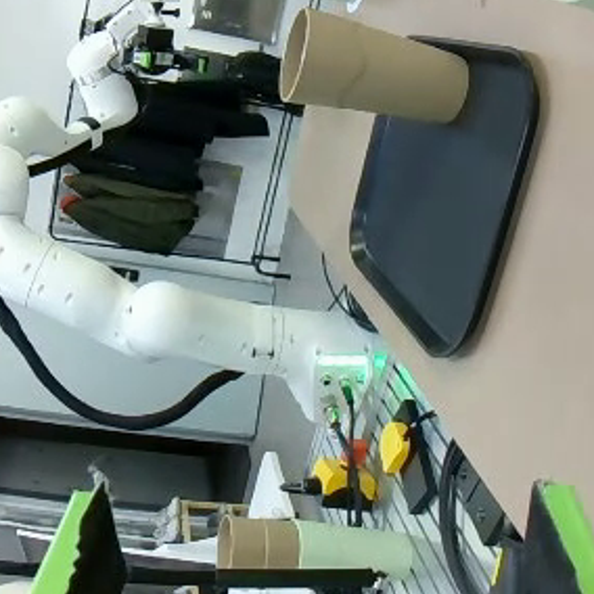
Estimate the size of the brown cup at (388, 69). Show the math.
Physical span ~ 16.8 cm
Opposite edges: (285, 53), (467, 83)
Apparent span = sqrt((467 - 285)**2 + (83 - 53)**2) = 184 px
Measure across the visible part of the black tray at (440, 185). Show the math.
Physical span ~ 26.5 cm
Opposite edges: (403, 321), (478, 45)
Apparent span = sqrt((478 - 403)**2 + (321 - 45)**2) = 286 px
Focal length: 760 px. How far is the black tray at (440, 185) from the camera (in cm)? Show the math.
Depth = focal length * physical span / apparent span = 760 * 26.5 / 286 = 70.4 cm
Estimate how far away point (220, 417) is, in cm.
473.2
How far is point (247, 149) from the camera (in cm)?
439.5
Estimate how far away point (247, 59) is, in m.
4.14
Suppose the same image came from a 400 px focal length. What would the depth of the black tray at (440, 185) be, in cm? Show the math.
Depth = focal length * physical span / apparent span = 400 * 26.5 / 286 = 37.1 cm
